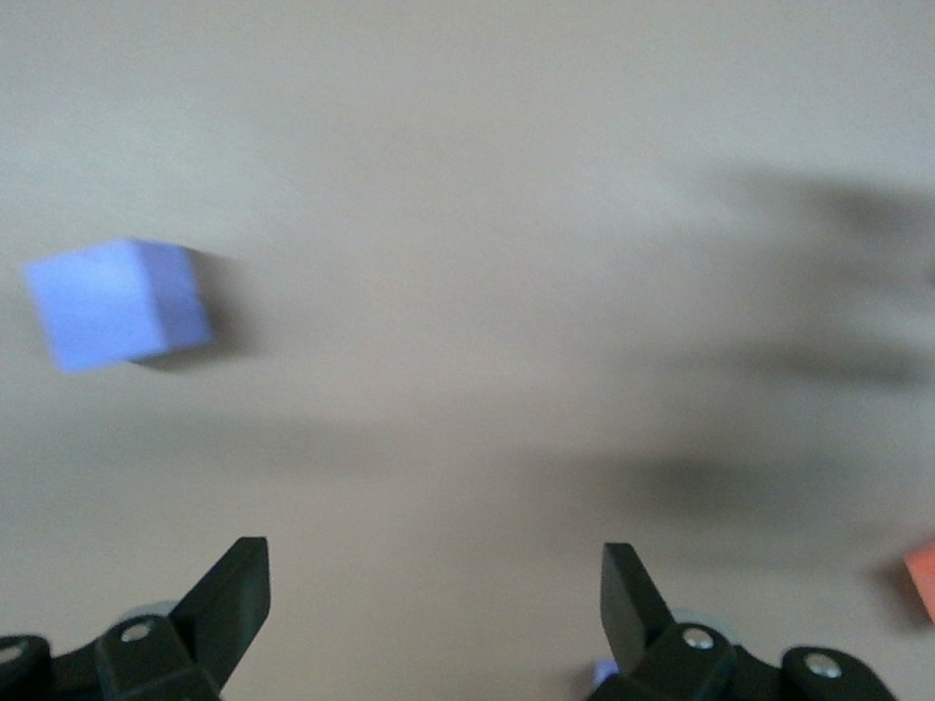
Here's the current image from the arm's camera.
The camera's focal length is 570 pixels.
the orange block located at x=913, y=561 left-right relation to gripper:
Right
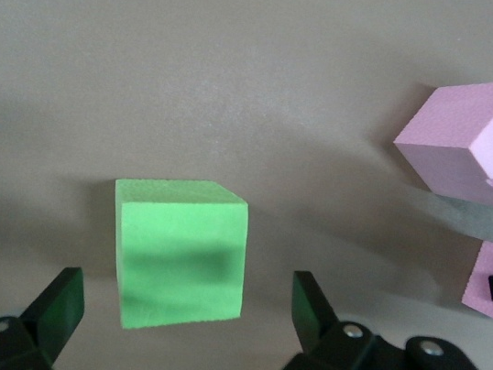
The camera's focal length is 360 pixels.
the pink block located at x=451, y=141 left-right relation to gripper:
Right
